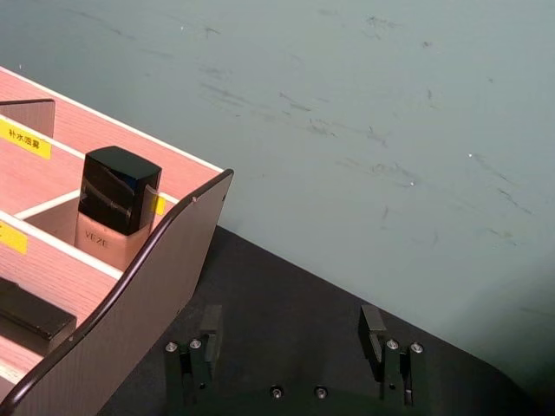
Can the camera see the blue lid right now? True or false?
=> false
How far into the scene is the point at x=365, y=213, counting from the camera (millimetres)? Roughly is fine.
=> 405 mm
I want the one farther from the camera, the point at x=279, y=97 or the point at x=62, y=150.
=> the point at x=279, y=97
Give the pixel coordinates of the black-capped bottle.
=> x=115, y=207
